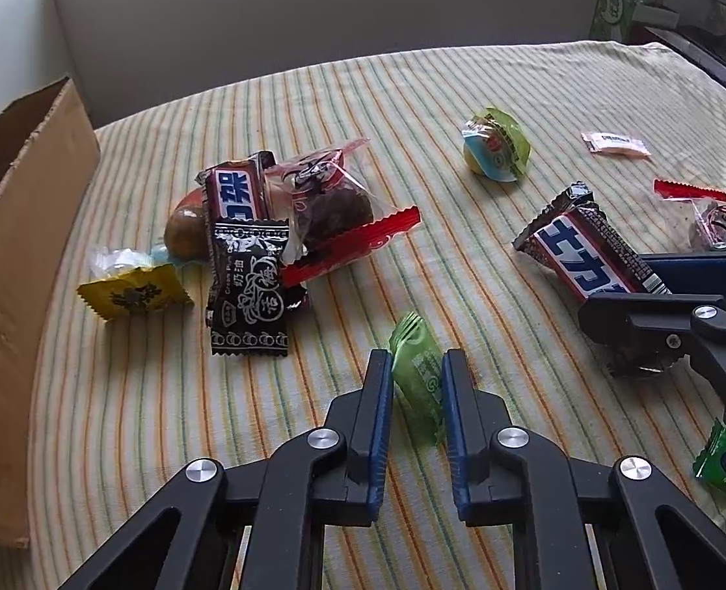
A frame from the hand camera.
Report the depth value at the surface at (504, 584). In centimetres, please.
In camera coordinates, the surface at (504, 584) has a depth of 9.1 centimetres.
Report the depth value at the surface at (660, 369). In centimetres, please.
In camera coordinates, the surface at (660, 369) has a depth of 11.4 centimetres.
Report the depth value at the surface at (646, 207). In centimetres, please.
In camera coordinates, the surface at (646, 207) has a depth of 17.3 centimetres.
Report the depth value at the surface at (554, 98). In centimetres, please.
In camera coordinates, the surface at (554, 98) has a depth of 23.9 centimetres.
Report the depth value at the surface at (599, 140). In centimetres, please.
In camera coordinates, the surface at (599, 140) has a depth of 20.4 centimetres.
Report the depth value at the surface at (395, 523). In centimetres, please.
In camera coordinates, the surface at (395, 523) has a depth of 10.6 centimetres.
